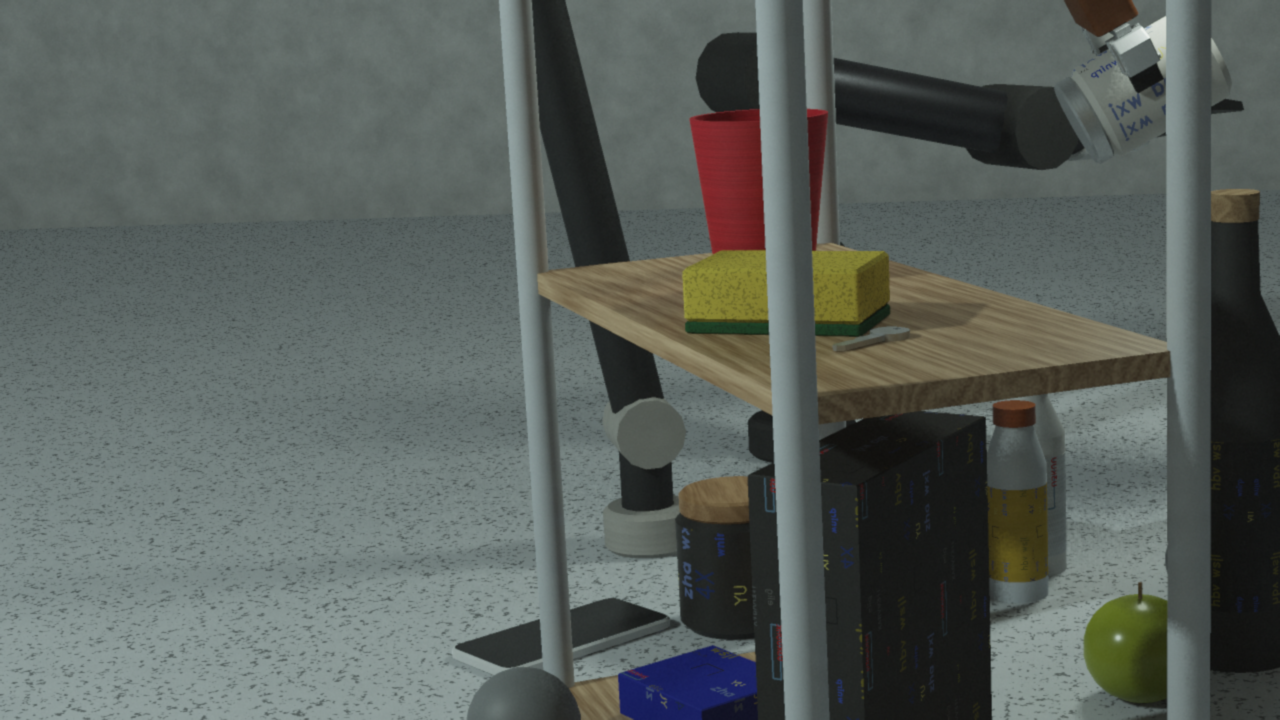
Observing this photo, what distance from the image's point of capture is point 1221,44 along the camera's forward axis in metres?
3.460

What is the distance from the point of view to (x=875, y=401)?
89.3cm

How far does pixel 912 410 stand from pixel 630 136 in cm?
279.6

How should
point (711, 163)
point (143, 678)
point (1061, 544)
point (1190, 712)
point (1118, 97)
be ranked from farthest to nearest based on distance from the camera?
point (1118, 97) > point (1061, 544) > point (143, 678) > point (711, 163) > point (1190, 712)

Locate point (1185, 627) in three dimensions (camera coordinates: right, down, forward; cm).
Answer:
(25.3, 12.4, 95.7)

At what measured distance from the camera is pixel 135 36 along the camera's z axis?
12.389ft

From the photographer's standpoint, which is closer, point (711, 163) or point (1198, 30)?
point (1198, 30)

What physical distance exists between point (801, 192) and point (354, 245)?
263.7cm

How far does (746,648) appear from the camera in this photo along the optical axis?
1.400 metres

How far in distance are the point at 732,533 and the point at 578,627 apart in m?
0.132

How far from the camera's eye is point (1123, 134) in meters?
1.633

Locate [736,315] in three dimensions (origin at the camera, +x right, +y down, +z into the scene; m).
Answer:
(0.048, -0.022, 1.027)

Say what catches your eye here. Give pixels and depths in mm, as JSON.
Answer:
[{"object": "phone", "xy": [587, 629], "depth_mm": 1431}, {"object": "bottle", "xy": [1017, 506], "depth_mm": 1448}]

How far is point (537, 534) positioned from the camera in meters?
1.290

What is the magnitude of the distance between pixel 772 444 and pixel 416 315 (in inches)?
38.32

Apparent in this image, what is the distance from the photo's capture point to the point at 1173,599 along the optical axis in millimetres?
959

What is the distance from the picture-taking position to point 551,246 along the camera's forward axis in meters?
3.300
